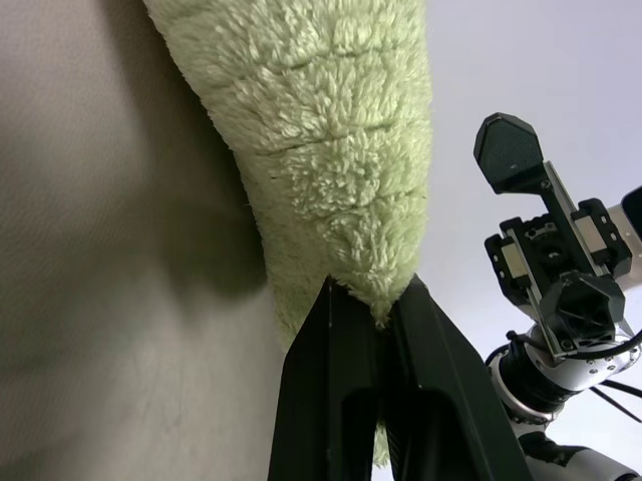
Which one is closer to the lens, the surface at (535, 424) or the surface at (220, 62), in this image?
Pretty sure it's the surface at (220, 62).
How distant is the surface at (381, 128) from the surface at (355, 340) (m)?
Straight line: 0.035 meters.
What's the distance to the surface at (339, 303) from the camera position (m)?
About 0.068 meters from the camera.
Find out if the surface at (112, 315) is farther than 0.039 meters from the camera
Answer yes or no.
Yes
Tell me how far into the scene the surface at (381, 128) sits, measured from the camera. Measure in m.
I'd estimate 0.064 meters.
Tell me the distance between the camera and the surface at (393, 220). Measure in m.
Somewhere near 0.067 meters.
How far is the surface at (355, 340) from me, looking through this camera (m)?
I'd estimate 0.065 meters.
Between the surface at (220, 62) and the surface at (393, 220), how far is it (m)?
0.039 meters or so.
